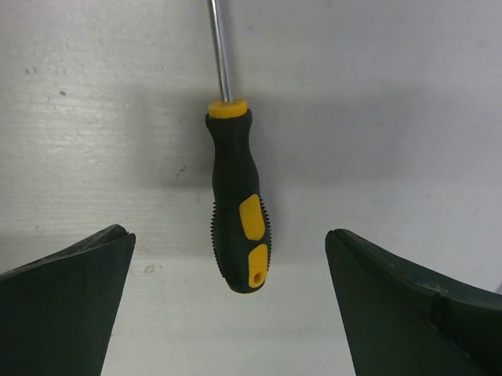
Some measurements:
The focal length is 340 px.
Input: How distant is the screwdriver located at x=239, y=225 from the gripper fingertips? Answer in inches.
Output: 0.4 in
